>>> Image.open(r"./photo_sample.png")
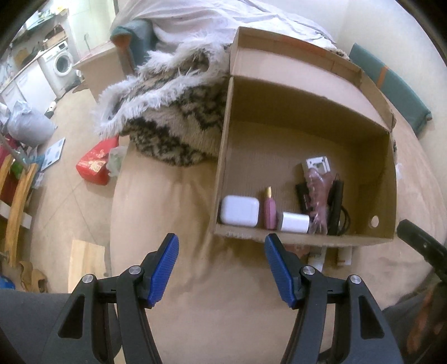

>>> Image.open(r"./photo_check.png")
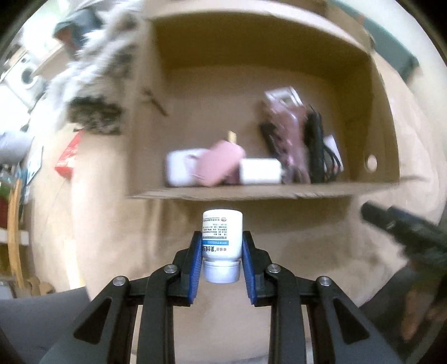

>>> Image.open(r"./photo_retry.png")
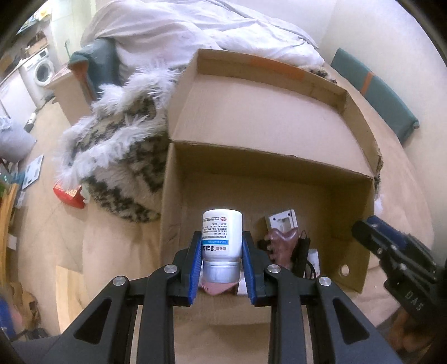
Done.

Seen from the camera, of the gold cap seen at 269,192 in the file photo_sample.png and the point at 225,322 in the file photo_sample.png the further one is the gold cap seen at 269,192 in the file photo_sample.png.
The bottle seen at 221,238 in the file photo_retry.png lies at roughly 3.9 inches from the camera.
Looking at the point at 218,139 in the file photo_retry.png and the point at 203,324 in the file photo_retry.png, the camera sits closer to the point at 218,139 in the file photo_retry.png.
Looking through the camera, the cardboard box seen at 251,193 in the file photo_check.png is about 4.8 inches away.
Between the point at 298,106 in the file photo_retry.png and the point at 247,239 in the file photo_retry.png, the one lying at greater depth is the point at 298,106 in the file photo_retry.png.
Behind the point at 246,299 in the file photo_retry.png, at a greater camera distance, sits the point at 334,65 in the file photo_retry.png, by 28.6 inches.
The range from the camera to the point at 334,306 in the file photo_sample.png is 7.3 inches.
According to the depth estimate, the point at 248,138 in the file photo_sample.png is 10.7 inches from the camera.
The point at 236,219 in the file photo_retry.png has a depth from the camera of 4.2 inches.
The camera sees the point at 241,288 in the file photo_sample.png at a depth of 8.1 inches.
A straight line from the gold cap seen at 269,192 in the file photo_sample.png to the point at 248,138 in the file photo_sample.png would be 3.7 inches long.
